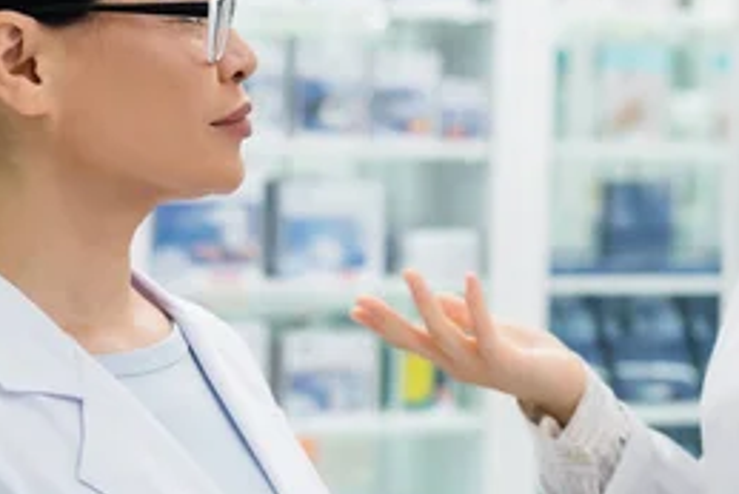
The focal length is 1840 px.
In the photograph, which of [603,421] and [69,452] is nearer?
[69,452]

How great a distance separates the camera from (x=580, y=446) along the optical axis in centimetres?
197

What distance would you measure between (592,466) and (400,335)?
25 cm

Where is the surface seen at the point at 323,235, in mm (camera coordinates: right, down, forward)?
(-115, -29, 4692)

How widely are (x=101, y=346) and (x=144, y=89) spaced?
233 millimetres

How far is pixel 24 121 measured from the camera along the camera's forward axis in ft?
5.12

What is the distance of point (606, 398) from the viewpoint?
2.01 metres

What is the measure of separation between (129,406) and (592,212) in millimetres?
3658

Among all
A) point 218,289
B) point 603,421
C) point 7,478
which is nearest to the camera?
point 7,478

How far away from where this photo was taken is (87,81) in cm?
154

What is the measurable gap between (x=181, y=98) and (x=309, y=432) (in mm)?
3172

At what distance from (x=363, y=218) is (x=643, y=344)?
0.89m

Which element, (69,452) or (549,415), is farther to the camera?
(549,415)

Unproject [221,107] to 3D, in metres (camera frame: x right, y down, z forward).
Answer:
(-0.13, -0.12, 1.59)

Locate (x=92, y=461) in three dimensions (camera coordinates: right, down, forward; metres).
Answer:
(-0.22, 0.17, 1.46)

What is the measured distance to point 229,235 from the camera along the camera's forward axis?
15.1 ft

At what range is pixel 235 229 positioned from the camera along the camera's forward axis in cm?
461

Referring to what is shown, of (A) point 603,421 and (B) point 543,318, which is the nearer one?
(A) point 603,421

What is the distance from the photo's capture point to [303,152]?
4.58 meters

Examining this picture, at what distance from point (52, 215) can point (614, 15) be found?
346 centimetres

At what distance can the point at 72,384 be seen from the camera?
149cm

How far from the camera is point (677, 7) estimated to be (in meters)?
5.04

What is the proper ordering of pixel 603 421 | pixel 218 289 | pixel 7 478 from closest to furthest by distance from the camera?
1. pixel 7 478
2. pixel 603 421
3. pixel 218 289
